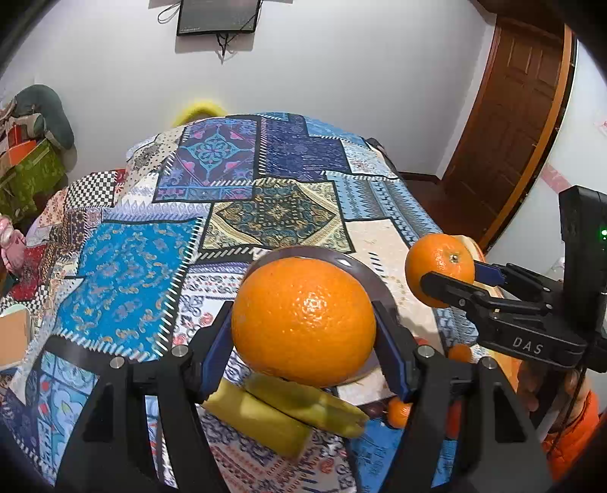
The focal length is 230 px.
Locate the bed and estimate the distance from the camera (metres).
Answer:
(125, 273), 0.252 metres

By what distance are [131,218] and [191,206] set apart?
0.125 metres

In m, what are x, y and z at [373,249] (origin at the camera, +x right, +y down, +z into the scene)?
(0.112, 0.007, 0.366)

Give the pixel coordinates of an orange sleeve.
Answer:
[569, 428]

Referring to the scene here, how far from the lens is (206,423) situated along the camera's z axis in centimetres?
15.0

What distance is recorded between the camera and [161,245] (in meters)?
0.317

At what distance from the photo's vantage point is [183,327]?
21.7cm

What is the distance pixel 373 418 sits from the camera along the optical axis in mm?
180

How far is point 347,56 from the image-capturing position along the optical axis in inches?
41.12

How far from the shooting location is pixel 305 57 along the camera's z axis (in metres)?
1.001

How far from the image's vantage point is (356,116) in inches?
54.85

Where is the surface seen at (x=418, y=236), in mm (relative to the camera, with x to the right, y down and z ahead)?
(200, -14, 376)

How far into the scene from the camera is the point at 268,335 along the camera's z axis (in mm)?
84

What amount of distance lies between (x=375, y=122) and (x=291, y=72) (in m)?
0.722

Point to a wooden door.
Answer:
[508, 125]

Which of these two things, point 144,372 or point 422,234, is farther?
point 422,234

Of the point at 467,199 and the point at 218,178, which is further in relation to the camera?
the point at 467,199

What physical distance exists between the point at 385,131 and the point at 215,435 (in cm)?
186.5

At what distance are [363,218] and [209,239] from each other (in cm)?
27.2

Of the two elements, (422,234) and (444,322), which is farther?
(422,234)
